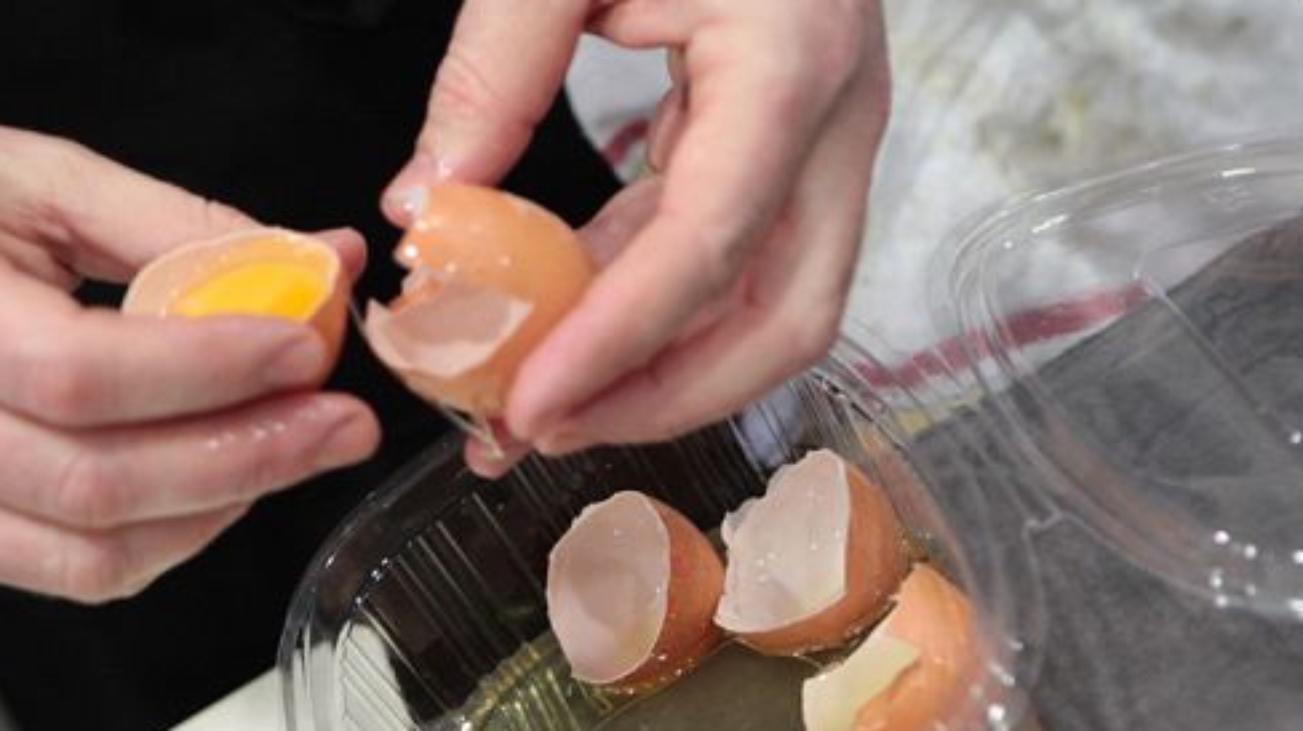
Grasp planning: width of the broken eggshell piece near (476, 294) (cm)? 4.3cm.
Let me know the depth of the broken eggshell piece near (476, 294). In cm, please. 58.1cm.
